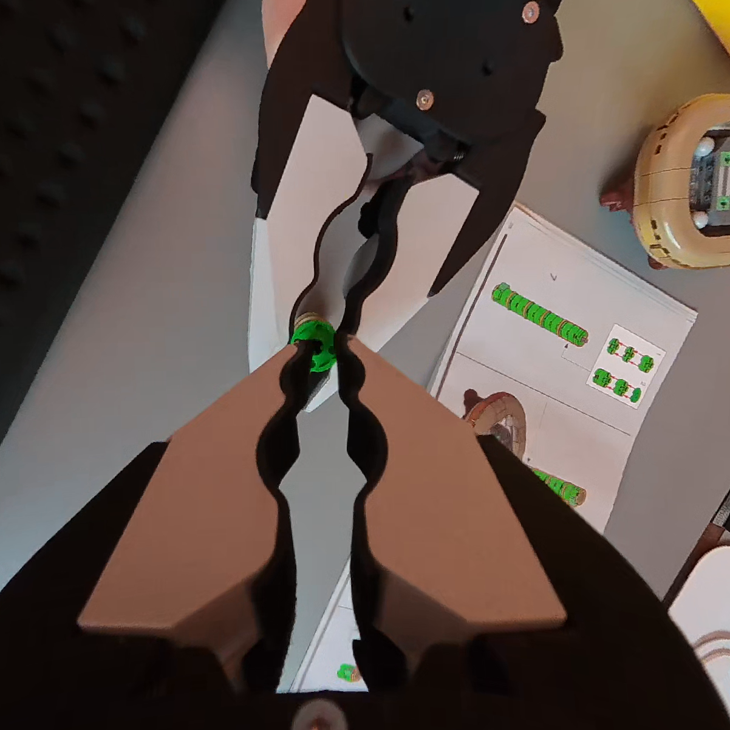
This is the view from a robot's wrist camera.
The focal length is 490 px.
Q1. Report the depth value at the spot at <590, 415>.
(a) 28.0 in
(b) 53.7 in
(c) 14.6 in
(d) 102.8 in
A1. c

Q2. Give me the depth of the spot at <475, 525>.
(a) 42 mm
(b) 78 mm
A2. b

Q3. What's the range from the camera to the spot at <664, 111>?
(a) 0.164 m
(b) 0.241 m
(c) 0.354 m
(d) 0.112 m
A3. c

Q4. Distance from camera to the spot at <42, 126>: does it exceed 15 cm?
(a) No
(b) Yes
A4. b

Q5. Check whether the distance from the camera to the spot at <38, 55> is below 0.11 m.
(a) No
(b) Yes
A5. a

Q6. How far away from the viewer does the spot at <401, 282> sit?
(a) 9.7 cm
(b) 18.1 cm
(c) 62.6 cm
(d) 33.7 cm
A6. b

